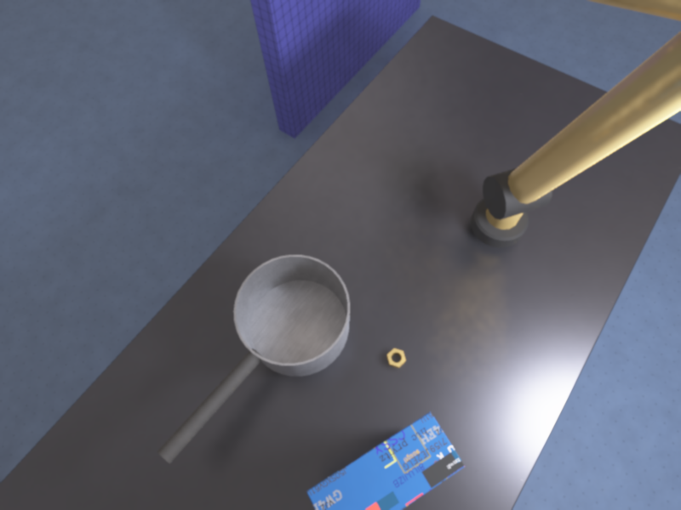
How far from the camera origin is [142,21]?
6.563 ft

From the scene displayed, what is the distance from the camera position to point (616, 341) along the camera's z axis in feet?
4.402

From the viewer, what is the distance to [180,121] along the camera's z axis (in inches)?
68.86

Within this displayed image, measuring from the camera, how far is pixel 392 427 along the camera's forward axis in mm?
676

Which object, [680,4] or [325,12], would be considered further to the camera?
[325,12]

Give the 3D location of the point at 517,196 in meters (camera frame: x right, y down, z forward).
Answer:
(0.264, -0.087, 0.672)

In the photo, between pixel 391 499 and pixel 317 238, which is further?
pixel 317 238

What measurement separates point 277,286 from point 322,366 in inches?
6.38

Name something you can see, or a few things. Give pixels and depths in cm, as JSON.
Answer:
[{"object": "nut", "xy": [399, 354], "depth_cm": 71.2}, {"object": "pot", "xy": [280, 328], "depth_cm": 74.2}, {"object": "box", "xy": [392, 471], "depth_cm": 44.3}]

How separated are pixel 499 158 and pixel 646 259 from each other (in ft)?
2.970

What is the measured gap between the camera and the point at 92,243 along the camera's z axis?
5.027ft

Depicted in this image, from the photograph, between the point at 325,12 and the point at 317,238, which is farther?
the point at 325,12

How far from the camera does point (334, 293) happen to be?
30.12 inches

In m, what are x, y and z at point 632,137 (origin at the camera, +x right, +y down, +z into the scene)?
(0.296, -0.120, 0.459)

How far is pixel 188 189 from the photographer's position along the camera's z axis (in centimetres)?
161.4

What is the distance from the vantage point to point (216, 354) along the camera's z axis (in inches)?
28.78

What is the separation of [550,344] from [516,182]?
270 mm

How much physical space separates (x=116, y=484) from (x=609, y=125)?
780 mm
